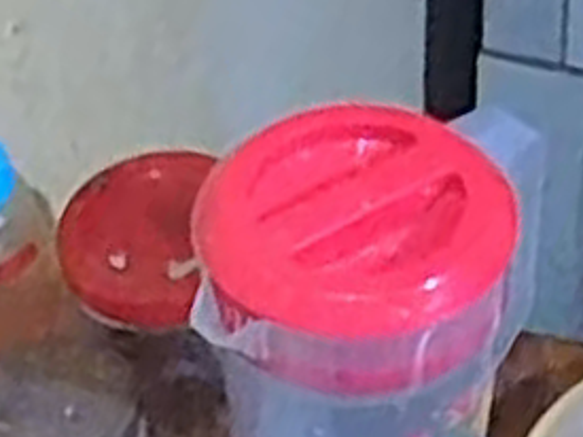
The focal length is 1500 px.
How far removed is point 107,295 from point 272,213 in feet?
0.456

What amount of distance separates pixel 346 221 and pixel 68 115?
0.332m

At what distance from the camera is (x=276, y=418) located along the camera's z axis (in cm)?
66.6

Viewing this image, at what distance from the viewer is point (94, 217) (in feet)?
2.406

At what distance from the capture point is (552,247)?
1.746 meters

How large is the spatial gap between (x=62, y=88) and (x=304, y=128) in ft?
0.900

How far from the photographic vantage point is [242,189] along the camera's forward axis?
0.624 metres

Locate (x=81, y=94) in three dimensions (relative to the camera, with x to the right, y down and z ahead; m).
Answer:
(-0.123, -0.073, 0.899)

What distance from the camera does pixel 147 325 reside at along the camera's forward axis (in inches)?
28.56

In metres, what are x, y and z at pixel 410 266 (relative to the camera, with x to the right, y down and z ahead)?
(0.047, 0.019, 0.592)

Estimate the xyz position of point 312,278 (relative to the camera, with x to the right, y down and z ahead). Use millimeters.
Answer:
(8, 23, 576)

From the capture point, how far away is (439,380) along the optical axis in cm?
61.2

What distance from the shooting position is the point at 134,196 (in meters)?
0.754

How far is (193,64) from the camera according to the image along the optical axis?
1027 millimetres

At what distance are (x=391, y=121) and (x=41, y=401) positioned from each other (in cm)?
20.1

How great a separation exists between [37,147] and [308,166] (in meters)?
0.291

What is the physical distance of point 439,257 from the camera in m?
0.599
